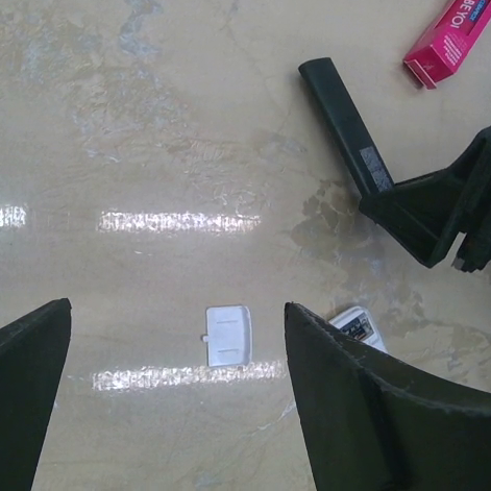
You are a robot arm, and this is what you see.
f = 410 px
Judging by the picture, is the small white remote right of the gripper or left of it?
=> right
With the gripper camera fixed, should the pink box at (462, 34) be shifted right or left to centre it horizontally?
=> left
To put the long black remote control at the pink box at (462, 34), which way in the frame must it move? Answer with up or down.
=> up
